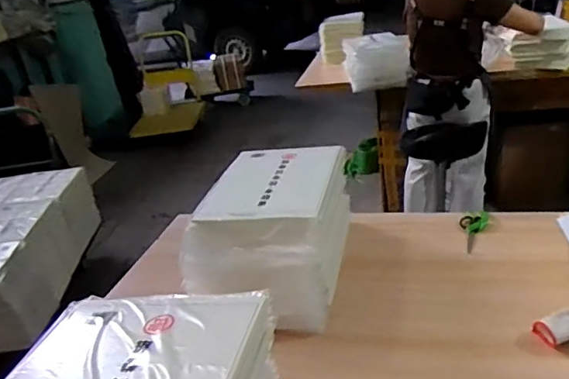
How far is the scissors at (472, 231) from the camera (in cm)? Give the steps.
Edges: (470, 214), (470, 254)
Physical span across the view ≈ 10.2 cm
Apparent span = 254 - 214 = 40 px
Focal length ≈ 520 px
Distance from the camera = focal length × physical span / apparent span = 520 × 10.2 / 40 = 132.6 cm
